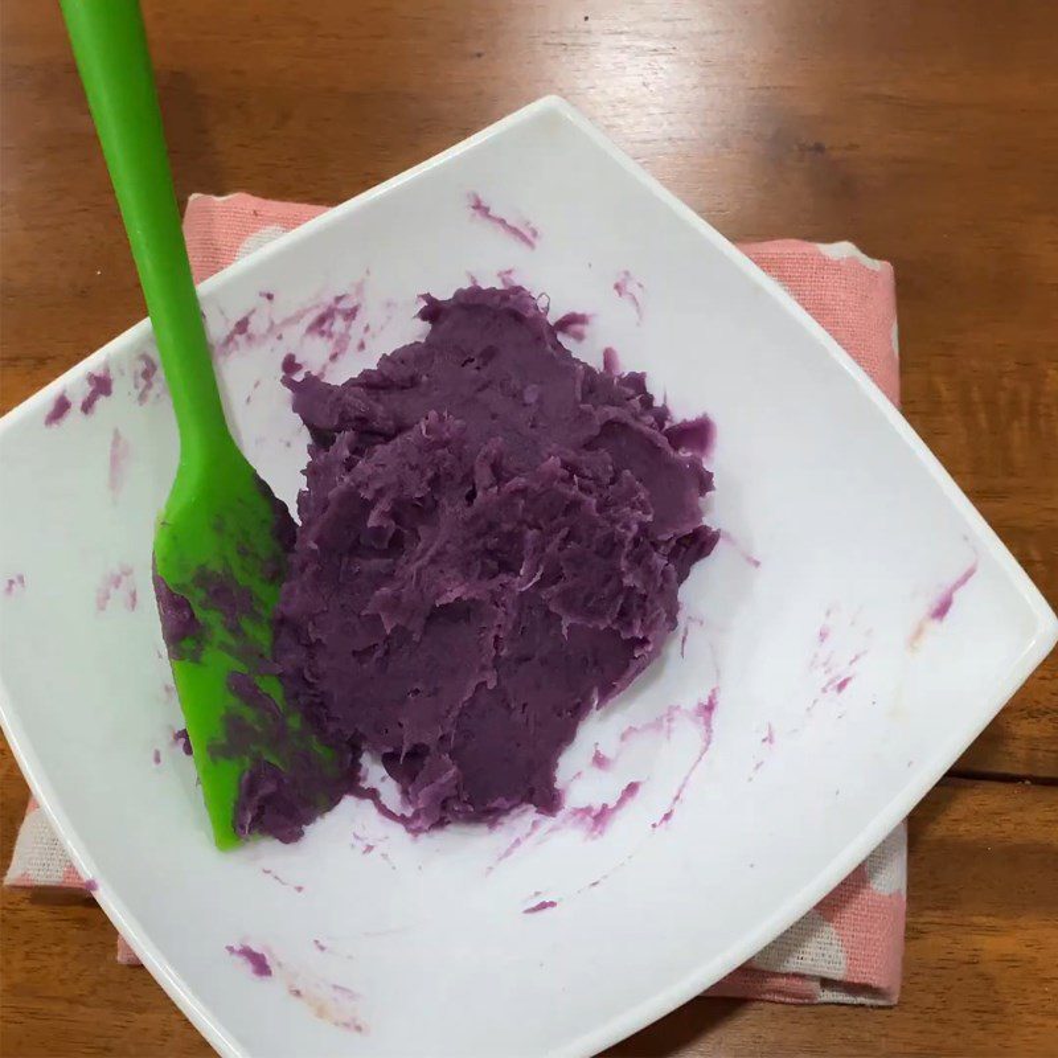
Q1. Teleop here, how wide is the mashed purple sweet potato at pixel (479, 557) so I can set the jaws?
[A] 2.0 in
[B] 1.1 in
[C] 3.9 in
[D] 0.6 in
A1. [C]

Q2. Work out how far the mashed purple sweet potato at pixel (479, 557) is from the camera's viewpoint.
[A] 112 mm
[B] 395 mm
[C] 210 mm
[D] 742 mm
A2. [B]

